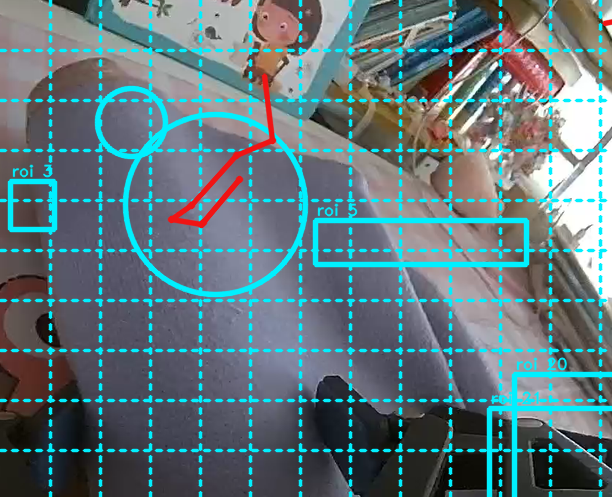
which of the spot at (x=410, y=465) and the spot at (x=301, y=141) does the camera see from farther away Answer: the spot at (x=301, y=141)
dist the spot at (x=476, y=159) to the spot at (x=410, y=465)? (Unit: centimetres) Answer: around 63.8 centimeters
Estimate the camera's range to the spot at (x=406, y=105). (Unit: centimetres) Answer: around 66.4 centimeters
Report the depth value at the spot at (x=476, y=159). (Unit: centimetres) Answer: around 67.0 centimeters
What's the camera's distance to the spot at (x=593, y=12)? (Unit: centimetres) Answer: around 59.6 centimeters
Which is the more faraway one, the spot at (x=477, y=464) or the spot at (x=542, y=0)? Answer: the spot at (x=542, y=0)
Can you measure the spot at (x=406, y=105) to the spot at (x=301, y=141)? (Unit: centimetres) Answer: around 23.3 centimeters
